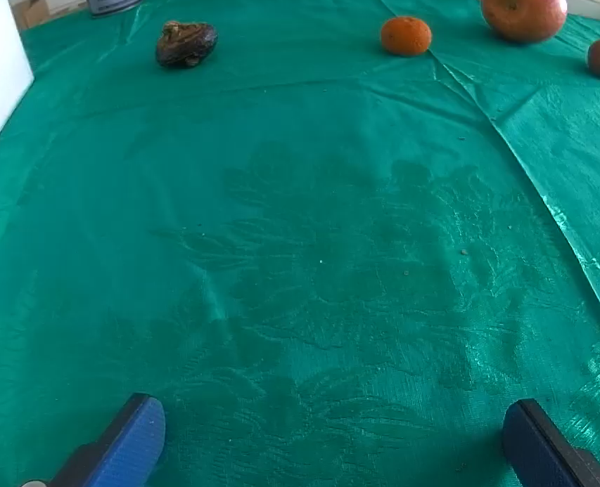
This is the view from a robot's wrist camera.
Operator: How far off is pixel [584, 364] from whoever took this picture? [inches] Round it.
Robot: 4 inches
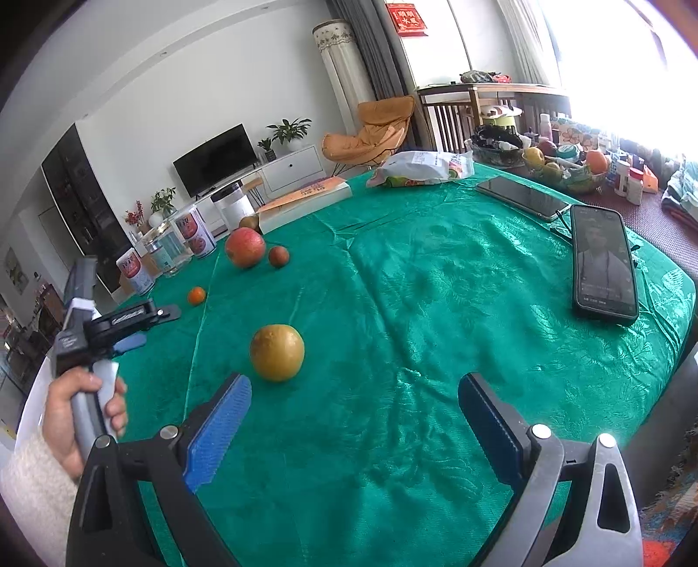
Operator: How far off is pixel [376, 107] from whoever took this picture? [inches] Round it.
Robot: 77 inches
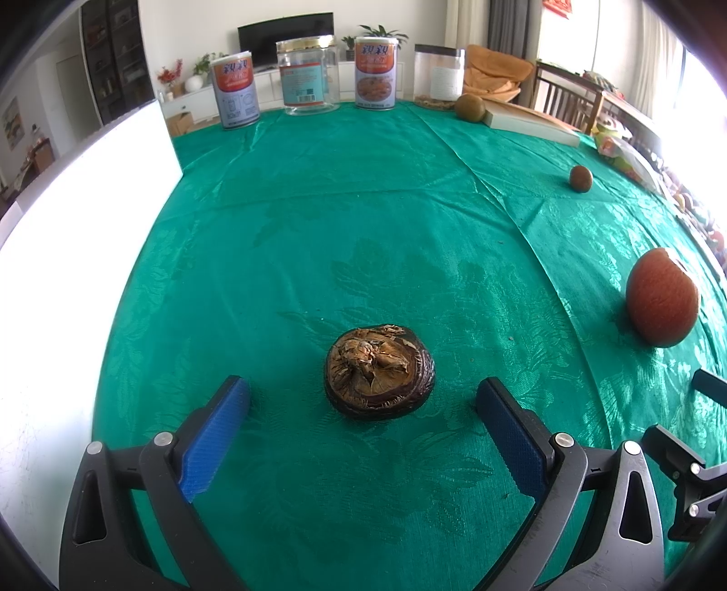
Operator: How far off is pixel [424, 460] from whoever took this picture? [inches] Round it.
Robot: 4 inches
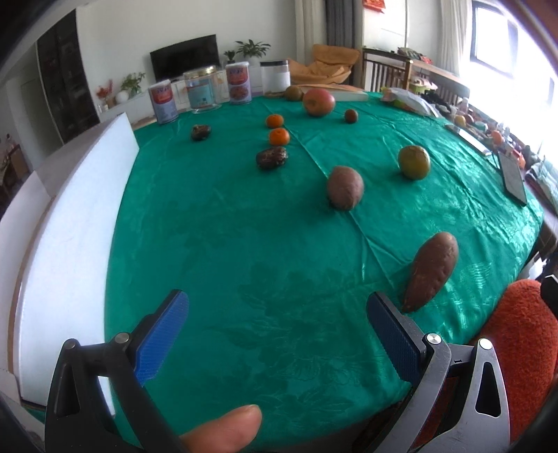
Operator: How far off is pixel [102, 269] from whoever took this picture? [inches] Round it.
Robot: 7 inches
